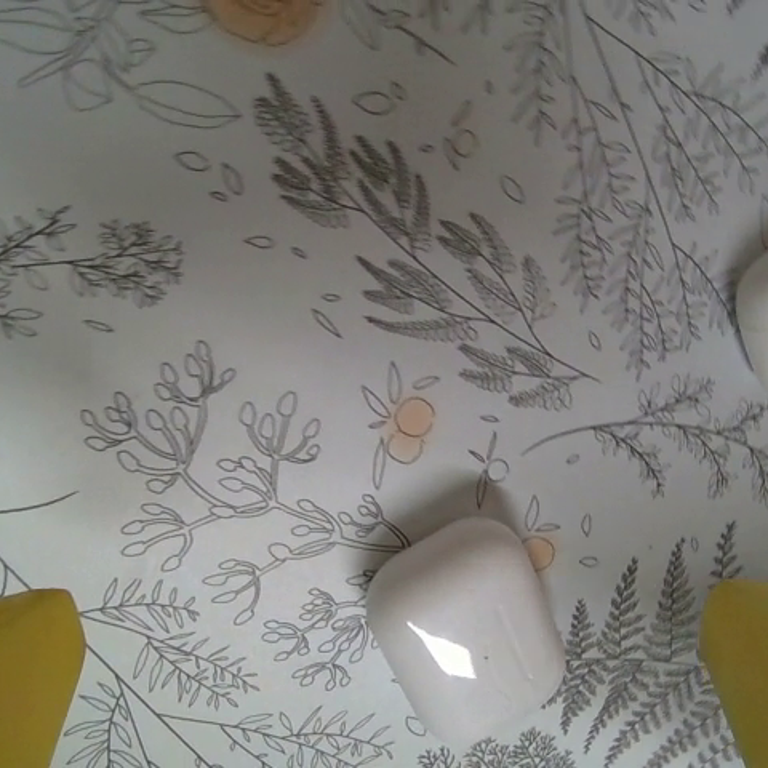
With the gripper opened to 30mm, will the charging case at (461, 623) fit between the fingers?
no
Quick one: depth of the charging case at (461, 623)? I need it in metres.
approx. 0.152m
